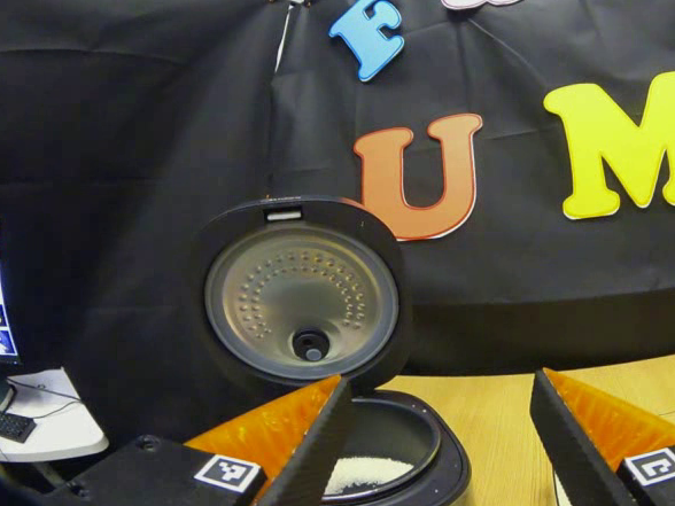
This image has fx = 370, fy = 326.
Question: What distance separates the point at (475, 38) from the camera in m? A rough figure will do. Just the number.
Answer: 0.65

Question: Work out how far the point at (338, 139) is from the camera's viewpoint. Answer in m. A rough figure will do. Just the number.
Answer: 0.91

Question: What's the straight distance from the point at (450, 259) over to the open rice cooker seen at (385, 487) in m? A rough figure will do. Just the number.
Answer: 0.58

